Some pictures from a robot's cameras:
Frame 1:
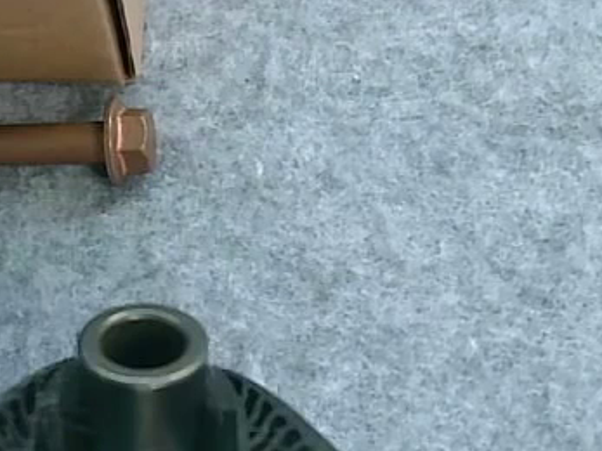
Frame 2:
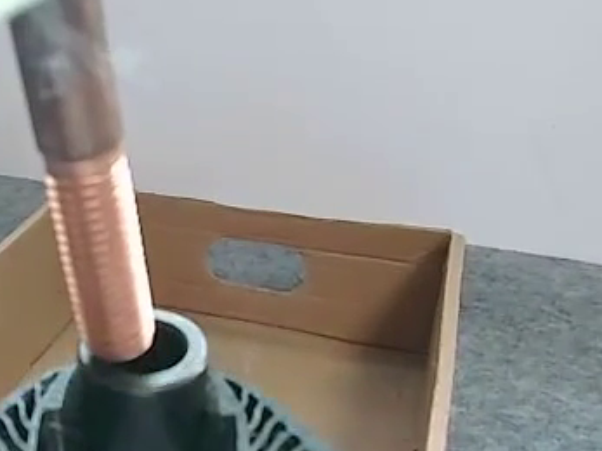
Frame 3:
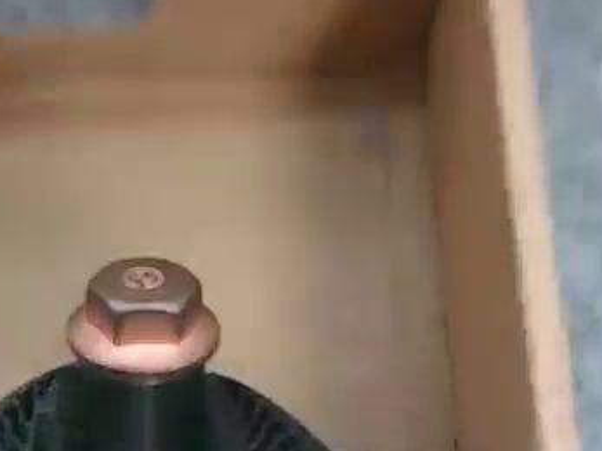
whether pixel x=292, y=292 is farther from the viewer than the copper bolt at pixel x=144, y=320 yes
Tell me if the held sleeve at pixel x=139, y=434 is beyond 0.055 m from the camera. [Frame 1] yes
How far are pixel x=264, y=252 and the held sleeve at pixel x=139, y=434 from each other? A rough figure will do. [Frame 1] The distance is about 0.08 m.
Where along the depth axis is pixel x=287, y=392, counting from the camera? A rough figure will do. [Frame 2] Somewhere near 0.35 m.
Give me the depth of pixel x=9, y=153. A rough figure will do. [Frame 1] 0.18 m or so.
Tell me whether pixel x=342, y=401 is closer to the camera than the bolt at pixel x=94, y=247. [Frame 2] no
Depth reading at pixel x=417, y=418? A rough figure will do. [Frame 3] It's about 0.19 m away.
